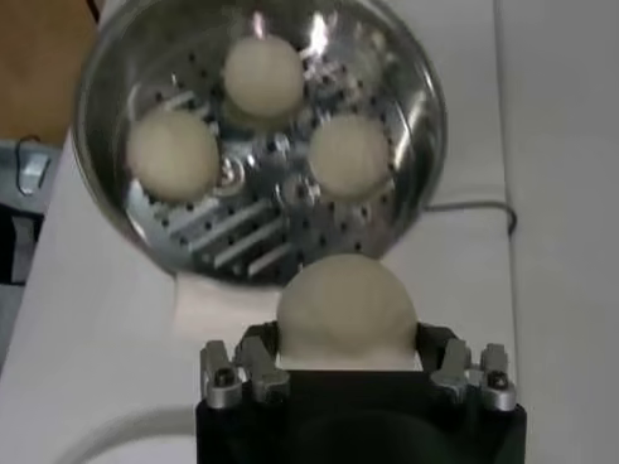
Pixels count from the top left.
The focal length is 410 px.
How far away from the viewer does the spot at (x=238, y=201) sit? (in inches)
It's about 15.2 in away.
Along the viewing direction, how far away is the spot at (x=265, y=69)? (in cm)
The camera is 38.0 cm from the spot at (x=265, y=69).
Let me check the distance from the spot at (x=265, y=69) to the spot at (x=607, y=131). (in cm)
They're about 54.1 cm apart.
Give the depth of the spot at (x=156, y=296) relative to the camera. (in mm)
About 496 mm from the camera.
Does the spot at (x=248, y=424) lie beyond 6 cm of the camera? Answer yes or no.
Yes.
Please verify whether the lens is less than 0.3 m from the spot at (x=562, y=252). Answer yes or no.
No.
